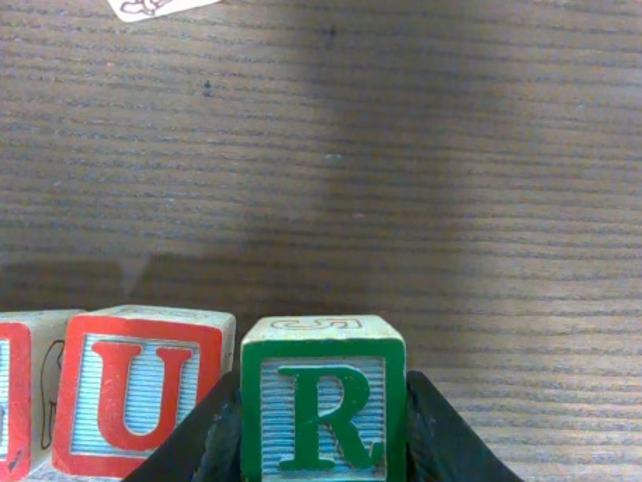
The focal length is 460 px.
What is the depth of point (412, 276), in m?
0.12
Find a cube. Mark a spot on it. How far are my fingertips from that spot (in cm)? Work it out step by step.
Where the fingertips would meet: pixel (311, 401), depth ≈ 9.5 cm
Cube: pixel (322, 363), depth ≈ 7.9 cm
Forward = object depth − fingertip depth = 7.9 − 9.5 = -1.6 cm
Right of the fingertips ≈ 0.2 cm
Down from the fingertips ≈ -1.2 cm
Straight-line distance = √(forward² + right² + down²) = √((-1.6)² + 0.2² + (-1.2)²) = 2.0 cm
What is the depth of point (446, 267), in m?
0.12
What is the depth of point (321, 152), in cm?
12.4
